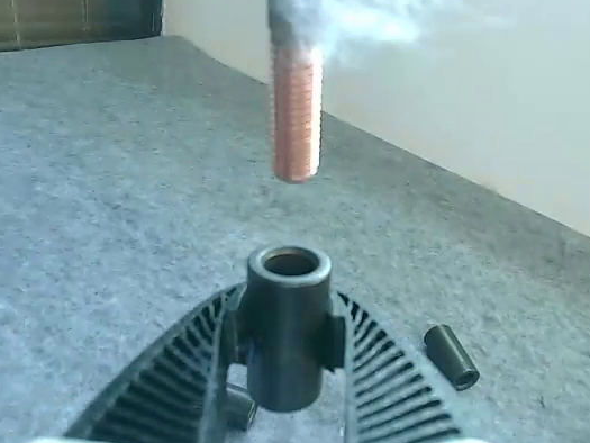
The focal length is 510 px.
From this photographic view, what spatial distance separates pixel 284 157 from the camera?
0.312 ft

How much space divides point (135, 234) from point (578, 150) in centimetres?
36.8

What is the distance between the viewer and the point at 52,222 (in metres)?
0.36

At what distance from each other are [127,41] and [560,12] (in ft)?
1.80

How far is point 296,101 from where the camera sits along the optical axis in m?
0.09

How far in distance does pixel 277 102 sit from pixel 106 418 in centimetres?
5.9

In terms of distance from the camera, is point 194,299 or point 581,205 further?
point 581,205

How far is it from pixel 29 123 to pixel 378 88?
343 mm

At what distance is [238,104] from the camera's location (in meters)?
0.58

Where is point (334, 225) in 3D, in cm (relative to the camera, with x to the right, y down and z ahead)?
(3.1, 0.3, 40.1)

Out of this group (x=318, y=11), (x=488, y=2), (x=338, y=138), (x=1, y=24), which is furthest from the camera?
(x=1, y=24)

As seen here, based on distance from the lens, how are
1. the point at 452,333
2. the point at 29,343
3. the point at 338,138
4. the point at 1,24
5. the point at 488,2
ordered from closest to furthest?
the point at 29,343 → the point at 452,333 → the point at 488,2 → the point at 338,138 → the point at 1,24

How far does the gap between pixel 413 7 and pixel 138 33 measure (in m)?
0.43

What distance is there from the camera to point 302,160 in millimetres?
94

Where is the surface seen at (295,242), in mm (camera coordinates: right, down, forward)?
(0, 15, 376)

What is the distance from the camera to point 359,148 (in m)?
0.52

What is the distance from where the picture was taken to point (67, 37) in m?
0.72

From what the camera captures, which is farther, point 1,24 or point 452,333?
point 1,24

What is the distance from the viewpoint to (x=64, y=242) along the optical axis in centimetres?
34.3

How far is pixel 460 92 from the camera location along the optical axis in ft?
1.57

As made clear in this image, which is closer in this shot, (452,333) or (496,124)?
(452,333)

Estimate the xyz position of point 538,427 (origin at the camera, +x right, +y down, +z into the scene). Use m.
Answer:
(0.130, 0.110, 0.270)

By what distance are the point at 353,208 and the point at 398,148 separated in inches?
5.68
